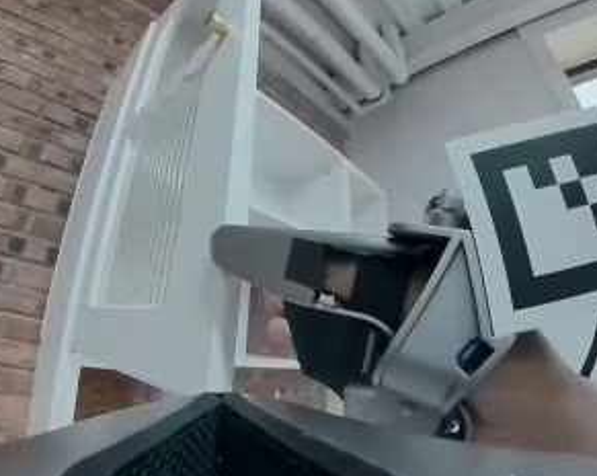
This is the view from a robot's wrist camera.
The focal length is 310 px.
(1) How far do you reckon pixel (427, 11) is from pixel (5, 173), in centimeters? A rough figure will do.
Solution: 201 centimeters
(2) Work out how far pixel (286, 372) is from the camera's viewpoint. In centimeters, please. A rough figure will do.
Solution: 106 centimeters
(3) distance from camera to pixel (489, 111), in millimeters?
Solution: 1359 millimeters
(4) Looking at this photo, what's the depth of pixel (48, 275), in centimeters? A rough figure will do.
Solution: 53 centimeters
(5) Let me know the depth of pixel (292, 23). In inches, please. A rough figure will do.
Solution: 45 inches
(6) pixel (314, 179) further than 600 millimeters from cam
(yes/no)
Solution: Yes
